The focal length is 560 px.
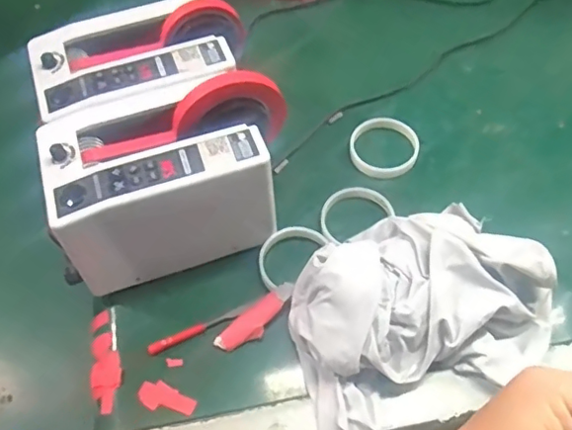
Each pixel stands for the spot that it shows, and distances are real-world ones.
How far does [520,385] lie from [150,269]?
45.6cm

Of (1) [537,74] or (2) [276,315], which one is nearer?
(2) [276,315]

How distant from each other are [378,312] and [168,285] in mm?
235

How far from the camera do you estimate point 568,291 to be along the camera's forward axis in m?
0.59

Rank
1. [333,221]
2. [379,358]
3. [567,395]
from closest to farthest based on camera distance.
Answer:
1. [567,395]
2. [379,358]
3. [333,221]

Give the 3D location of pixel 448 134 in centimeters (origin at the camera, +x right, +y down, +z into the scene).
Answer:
(20.5, -10.1, 70.9)

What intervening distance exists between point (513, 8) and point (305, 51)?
1.072 feet

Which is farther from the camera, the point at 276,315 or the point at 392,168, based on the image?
the point at 392,168

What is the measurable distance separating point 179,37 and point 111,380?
1.223ft

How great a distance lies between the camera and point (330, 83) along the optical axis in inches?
31.05

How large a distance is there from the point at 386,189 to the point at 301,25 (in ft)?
1.02

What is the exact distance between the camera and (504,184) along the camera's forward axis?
66.4cm

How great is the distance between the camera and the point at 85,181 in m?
0.52

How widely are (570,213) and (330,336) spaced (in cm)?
32.8

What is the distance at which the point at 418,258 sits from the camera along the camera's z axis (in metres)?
0.55

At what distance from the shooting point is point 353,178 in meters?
0.68

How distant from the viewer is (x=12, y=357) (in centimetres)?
178.3

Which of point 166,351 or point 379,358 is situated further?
point 166,351

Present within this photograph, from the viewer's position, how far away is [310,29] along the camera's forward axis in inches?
32.42

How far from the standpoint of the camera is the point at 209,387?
22.20 inches

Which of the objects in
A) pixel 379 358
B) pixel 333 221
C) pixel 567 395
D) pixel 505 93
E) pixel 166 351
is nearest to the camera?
pixel 567 395

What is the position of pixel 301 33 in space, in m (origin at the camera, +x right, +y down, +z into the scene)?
(0.023, -0.267, 0.819)

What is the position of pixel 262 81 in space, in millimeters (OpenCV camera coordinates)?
(-24, -132, 555)
